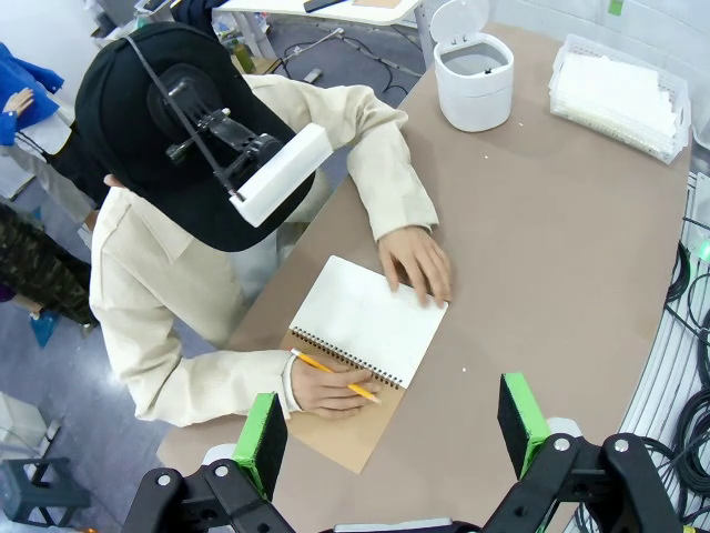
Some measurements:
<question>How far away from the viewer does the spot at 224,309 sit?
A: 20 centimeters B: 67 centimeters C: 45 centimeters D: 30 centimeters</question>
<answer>B</answer>
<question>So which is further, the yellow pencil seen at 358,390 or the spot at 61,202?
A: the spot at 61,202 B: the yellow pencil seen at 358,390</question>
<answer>A</answer>
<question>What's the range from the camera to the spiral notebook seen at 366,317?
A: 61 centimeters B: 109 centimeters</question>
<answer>A</answer>
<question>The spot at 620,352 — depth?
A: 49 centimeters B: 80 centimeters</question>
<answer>A</answer>
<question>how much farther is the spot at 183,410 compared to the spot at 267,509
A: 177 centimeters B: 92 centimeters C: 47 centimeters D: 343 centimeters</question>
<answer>C</answer>
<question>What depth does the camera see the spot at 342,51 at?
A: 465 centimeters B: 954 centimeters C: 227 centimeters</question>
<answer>C</answer>
